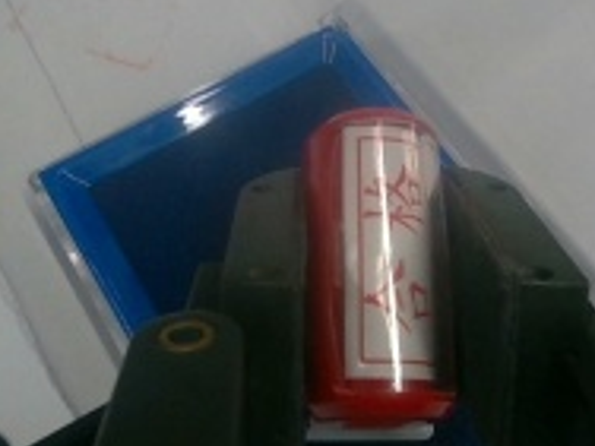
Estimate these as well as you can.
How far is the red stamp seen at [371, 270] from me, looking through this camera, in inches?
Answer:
Maybe 3.5 in.
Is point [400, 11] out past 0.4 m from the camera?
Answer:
No
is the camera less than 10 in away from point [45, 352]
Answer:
Yes
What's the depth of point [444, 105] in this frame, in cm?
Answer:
Approximately 18.5 cm.
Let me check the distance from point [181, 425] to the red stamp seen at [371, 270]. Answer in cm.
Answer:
I get 3.6 cm.
